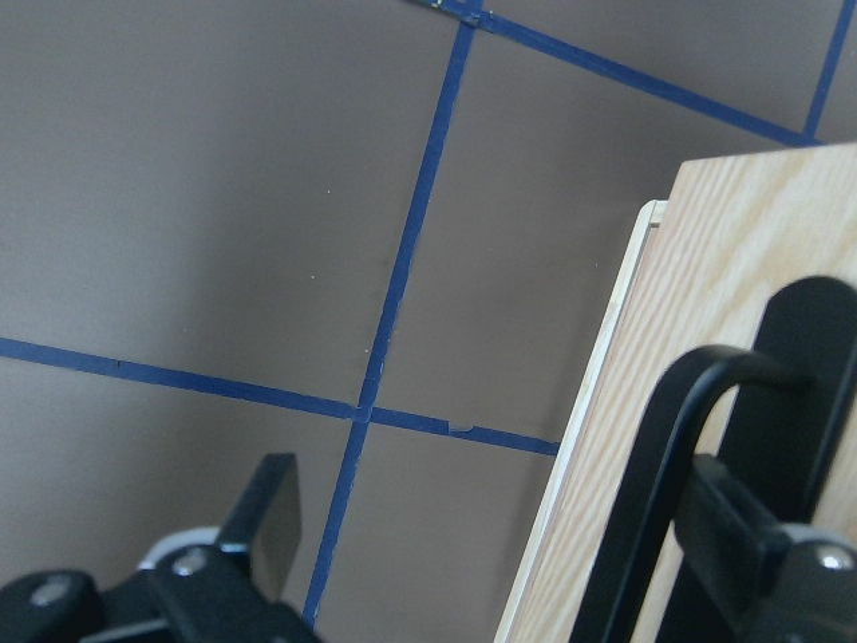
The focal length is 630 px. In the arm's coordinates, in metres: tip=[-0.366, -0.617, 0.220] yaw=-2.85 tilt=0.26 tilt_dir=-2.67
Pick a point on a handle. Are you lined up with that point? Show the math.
Handle: at (662, 454)
Going straight down, the gripper lands at: (374, 330)
Offset right in the image ~ 0.030 m
Offset up in the image ~ 0.013 m (as if seen from straight overhead; perspective puts the point's pixel below the landing spot)
Image right, in the arm's axes = (cos(yaw), sin(yaw)) = (cos(-2.85), sin(-2.85)) = (-0.958, -0.287)
Image up, in the arm's axes = (-sin(yaw), cos(yaw)) = (0.287, -0.958)
Move = offset right * image right + offset up * image up = 0.030 * (-0.958, -0.287) + 0.013 * (0.287, -0.958) = (-0.025, -0.021) m
New position = tip + move = (-0.366, -0.617) + (-0.025, -0.021) = (-0.391, -0.638) m
Length of the move = sqrt((-0.025)**2 + (-0.021)**2) = 0.033 m
Lined up (within 0.02 m)? 0.033 >= 0.02, so no
